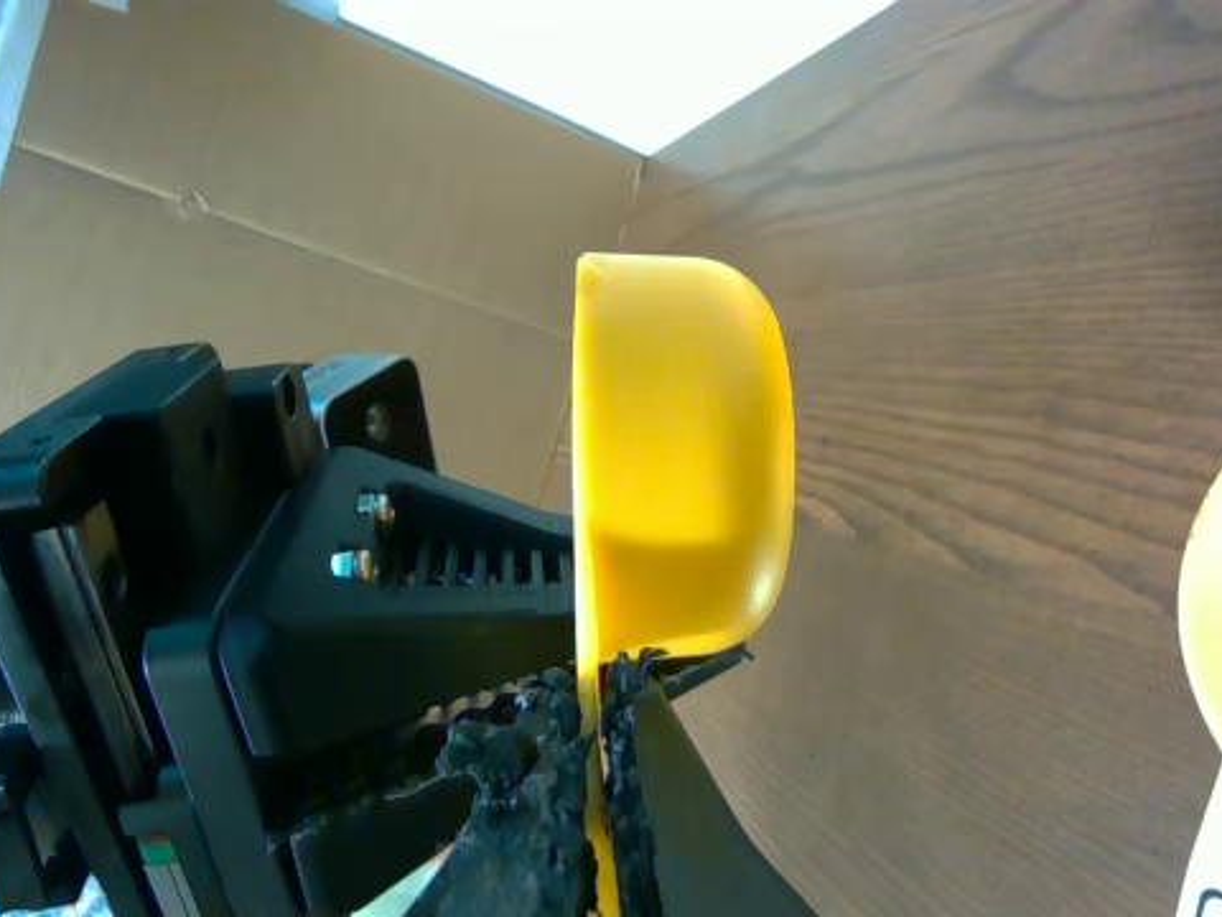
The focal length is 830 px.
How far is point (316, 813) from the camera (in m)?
0.116
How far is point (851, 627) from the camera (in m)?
0.412
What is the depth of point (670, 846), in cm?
6.1
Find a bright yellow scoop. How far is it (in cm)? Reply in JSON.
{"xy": [683, 385], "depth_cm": 9.9}
